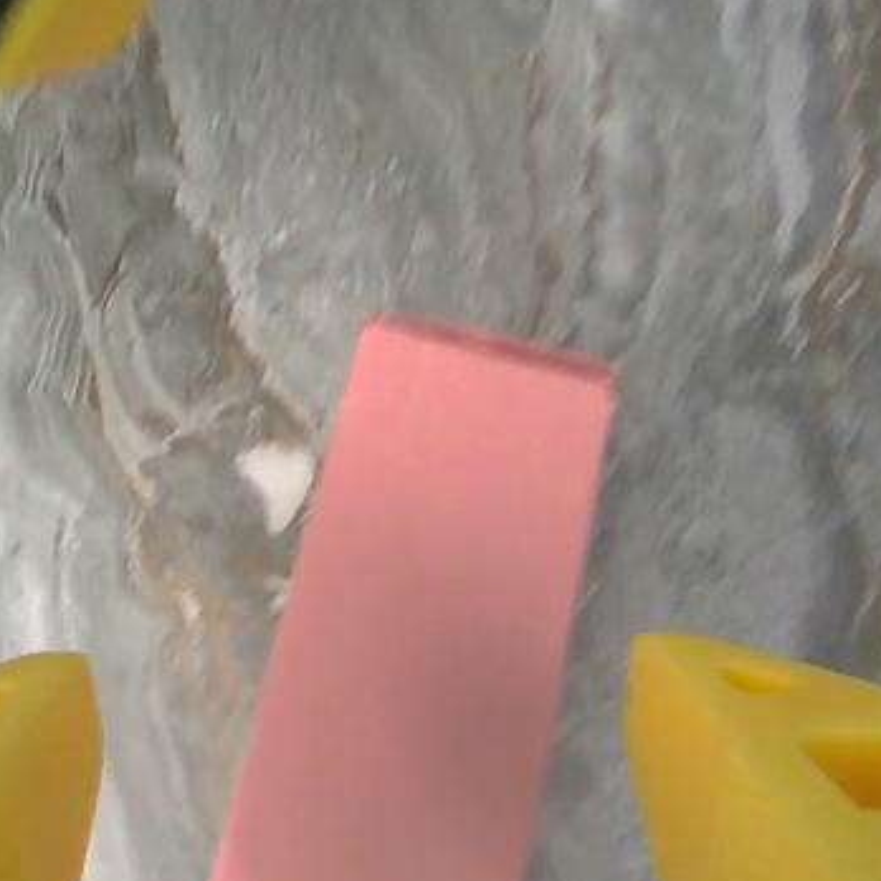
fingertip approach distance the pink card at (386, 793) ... 2.4cm.
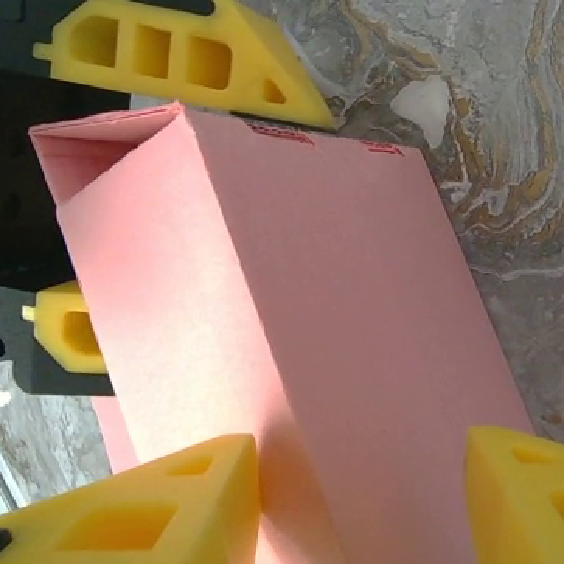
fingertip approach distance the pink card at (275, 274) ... 1.8cm.
